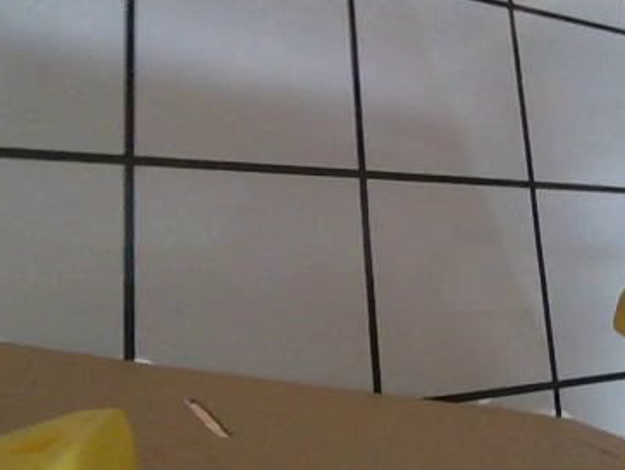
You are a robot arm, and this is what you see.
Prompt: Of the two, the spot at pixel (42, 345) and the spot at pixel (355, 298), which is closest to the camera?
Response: The spot at pixel (42, 345)

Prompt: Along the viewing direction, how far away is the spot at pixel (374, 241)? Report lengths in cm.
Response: 29.8cm

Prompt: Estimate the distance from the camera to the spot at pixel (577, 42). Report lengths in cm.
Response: 37.5cm

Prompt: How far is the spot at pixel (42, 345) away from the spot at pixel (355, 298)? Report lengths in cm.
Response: 12.1cm

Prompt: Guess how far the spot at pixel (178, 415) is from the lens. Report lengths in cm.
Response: 22.1cm

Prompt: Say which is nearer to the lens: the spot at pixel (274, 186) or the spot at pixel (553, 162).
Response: The spot at pixel (274, 186)

